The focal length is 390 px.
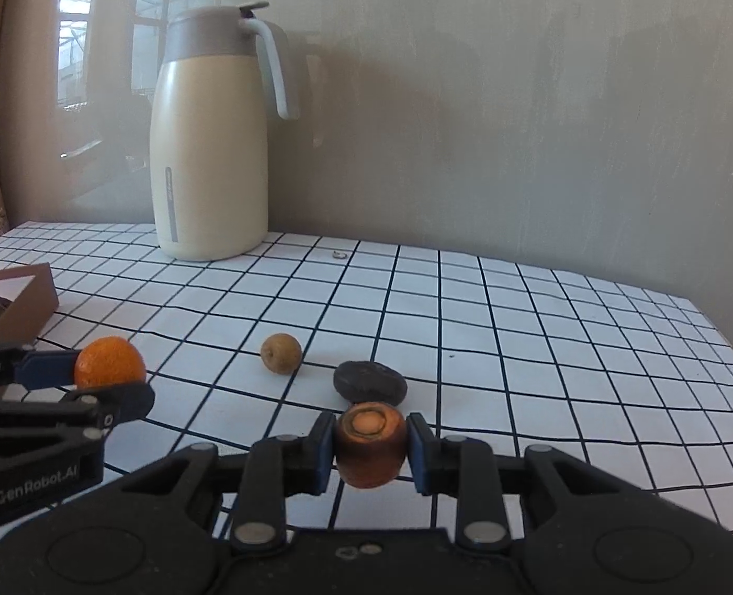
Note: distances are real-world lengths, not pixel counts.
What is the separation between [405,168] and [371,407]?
0.374 metres

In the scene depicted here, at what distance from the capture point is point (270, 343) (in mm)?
244

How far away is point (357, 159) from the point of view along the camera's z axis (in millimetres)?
455

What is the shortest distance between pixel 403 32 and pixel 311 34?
0.109 m

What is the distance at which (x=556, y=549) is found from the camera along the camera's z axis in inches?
1.81

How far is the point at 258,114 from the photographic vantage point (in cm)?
36.6

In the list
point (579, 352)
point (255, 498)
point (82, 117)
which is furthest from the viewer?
point (82, 117)

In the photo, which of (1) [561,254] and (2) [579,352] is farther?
(1) [561,254]

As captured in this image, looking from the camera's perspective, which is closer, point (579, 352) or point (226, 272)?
point (579, 352)

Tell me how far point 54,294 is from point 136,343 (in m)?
0.136

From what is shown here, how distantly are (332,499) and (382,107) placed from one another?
41.1 cm

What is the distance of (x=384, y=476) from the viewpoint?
12.4 cm

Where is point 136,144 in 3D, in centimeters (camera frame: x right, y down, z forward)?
(-34.5, -23.7, 48.1)

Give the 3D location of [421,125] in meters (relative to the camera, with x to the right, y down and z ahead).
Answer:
(0.063, -0.204, 0.425)

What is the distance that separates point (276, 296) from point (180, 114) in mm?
211

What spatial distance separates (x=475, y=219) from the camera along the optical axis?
46.4cm

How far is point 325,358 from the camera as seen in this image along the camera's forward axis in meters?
0.272

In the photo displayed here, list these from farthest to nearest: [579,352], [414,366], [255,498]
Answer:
[579,352] → [414,366] → [255,498]

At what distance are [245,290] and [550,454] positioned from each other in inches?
12.43

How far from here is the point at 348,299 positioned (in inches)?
13.65

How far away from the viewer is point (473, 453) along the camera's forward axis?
8.6 centimetres

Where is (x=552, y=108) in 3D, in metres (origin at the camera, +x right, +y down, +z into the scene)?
(0.217, -0.229, 0.385)

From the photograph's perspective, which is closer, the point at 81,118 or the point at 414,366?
the point at 414,366
